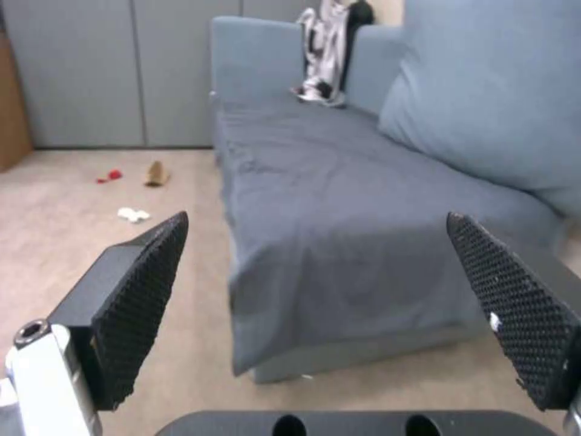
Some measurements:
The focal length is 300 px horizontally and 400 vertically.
(1) Can you tell how far point x=59, y=92 is from the camera?
A) 62 inches
B) 40 inches
Solution: A
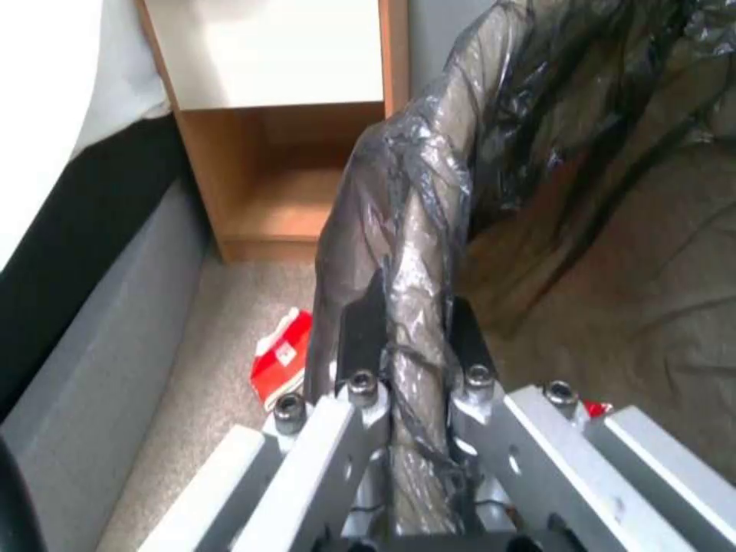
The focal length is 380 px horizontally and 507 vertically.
(2) Can you tell how far point x=359, y=254 is from the camera?
A) 12 inches
B) 6 inches
C) 24 inches
Solution: B
